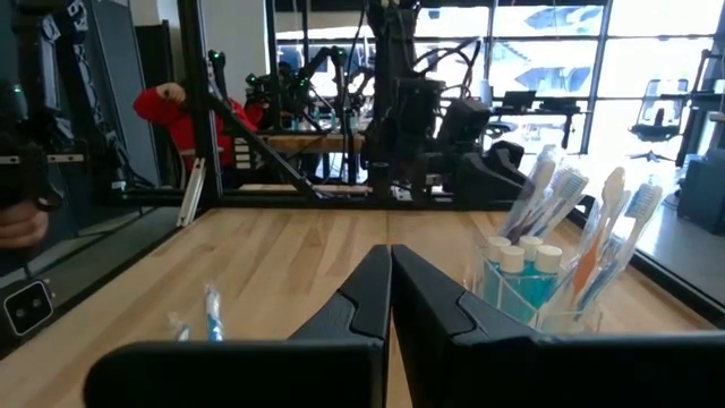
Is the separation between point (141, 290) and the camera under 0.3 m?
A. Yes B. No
B. No

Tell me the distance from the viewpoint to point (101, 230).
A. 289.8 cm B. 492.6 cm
A. 289.8 cm

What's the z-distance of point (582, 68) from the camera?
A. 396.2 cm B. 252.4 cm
A. 396.2 cm

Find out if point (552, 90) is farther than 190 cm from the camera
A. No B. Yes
B. Yes

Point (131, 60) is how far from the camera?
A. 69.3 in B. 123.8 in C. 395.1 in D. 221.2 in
B. 123.8 in

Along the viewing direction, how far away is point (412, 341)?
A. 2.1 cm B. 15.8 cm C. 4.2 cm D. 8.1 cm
D. 8.1 cm

